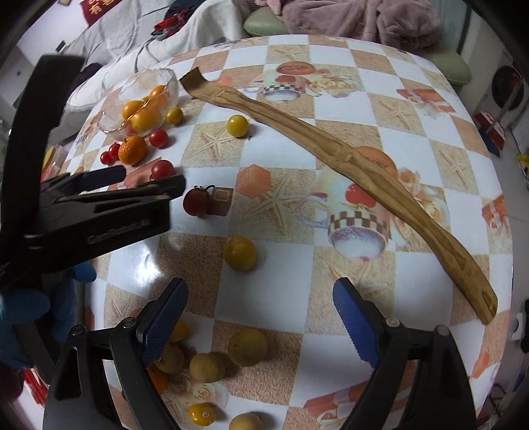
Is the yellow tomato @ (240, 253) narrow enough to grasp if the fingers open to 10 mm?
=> no
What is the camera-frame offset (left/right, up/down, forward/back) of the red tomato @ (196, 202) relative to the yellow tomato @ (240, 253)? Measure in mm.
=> left by 36 mm / up by 36 mm / forward by 19 mm
